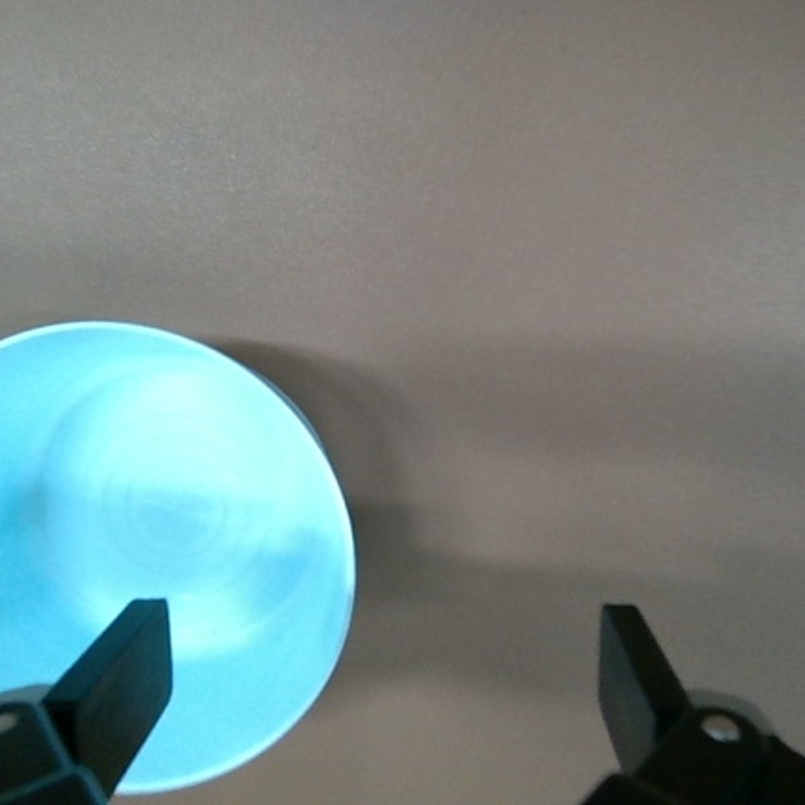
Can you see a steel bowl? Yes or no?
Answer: No
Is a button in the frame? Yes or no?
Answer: No
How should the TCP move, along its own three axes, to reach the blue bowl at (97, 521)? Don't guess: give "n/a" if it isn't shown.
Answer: Left by 3.6 inches, then up by 0.1 inches, then forward by 2.2 inches
